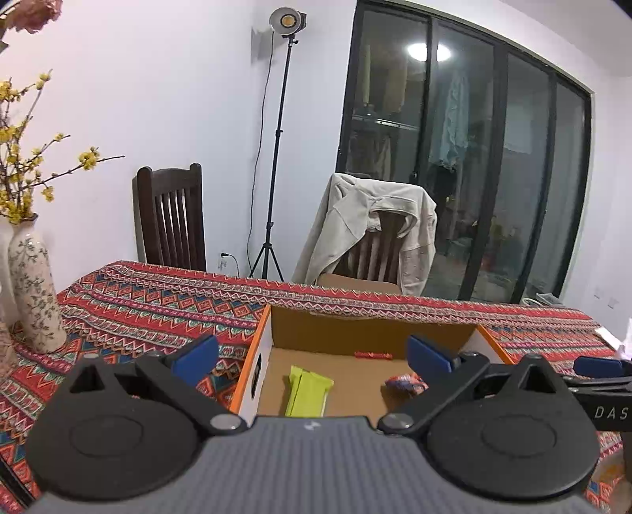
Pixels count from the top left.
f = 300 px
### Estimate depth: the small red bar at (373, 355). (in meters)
0.416

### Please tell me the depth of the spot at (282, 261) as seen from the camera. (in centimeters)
187.6

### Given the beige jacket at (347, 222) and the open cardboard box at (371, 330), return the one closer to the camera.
open cardboard box

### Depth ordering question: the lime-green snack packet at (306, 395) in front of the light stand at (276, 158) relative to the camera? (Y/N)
Y

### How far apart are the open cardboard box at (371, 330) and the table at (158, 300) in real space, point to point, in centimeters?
37.9

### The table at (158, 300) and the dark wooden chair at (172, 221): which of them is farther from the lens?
dark wooden chair

